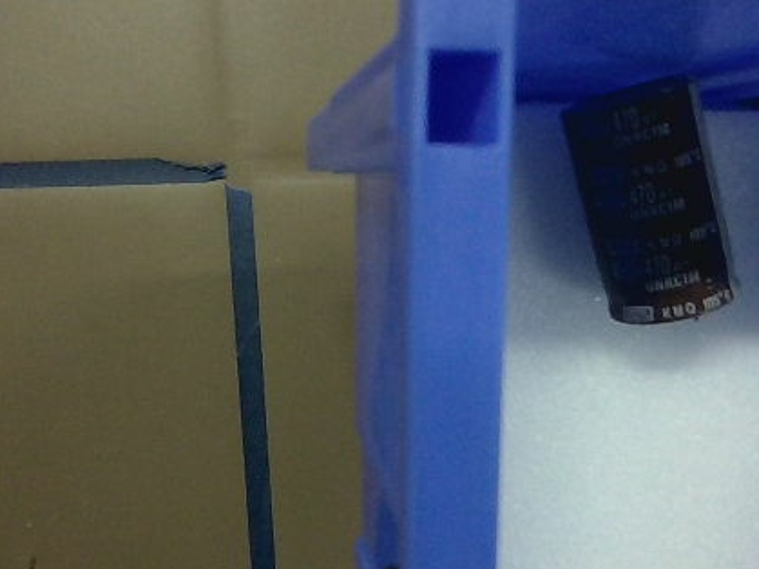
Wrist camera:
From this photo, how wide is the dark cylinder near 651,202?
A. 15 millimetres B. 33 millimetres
B
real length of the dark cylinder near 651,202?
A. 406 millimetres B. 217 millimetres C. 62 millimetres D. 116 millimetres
C
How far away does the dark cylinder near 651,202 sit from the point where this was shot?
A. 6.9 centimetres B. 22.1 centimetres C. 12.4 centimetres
B
